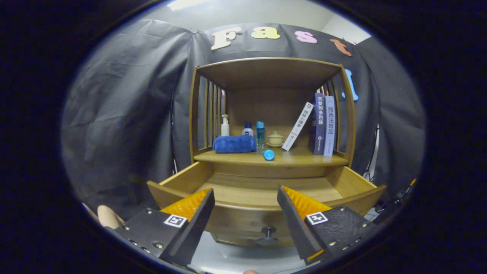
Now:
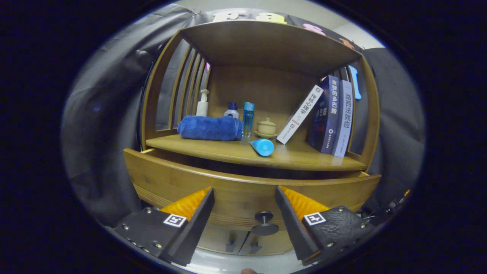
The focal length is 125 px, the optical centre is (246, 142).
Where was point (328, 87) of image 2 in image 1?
[315, 103]
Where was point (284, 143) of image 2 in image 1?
[287, 150]
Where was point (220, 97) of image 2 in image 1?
[237, 117]
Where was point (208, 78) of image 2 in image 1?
[225, 102]
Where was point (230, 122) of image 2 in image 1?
[247, 140]
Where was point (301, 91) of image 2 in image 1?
[299, 105]
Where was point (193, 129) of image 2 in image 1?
[223, 147]
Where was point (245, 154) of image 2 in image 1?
[258, 159]
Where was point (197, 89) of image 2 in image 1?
[219, 113]
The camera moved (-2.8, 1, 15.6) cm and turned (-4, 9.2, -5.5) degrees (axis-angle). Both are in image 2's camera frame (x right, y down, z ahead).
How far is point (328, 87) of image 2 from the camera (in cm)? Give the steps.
Same point in image 1: (315, 103)
Lens distortion: too large to triangulate
Depth ≈ 27.6 cm
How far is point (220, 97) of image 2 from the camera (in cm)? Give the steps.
Same point in image 1: (237, 117)
Lens distortion: too large to triangulate
Depth ≈ 51.3 cm
